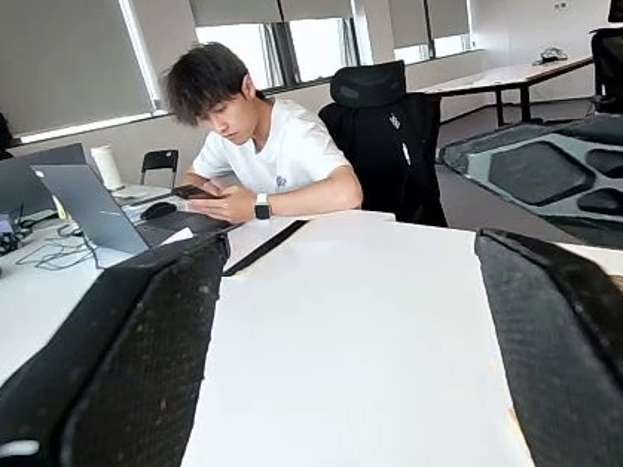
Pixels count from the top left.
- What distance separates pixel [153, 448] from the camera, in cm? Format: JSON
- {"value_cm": 6.9}
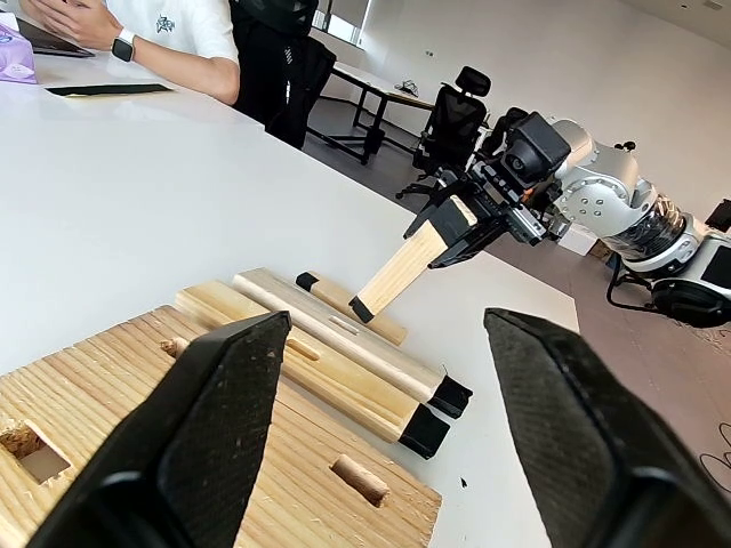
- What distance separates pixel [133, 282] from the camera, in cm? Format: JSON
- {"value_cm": 30.0}
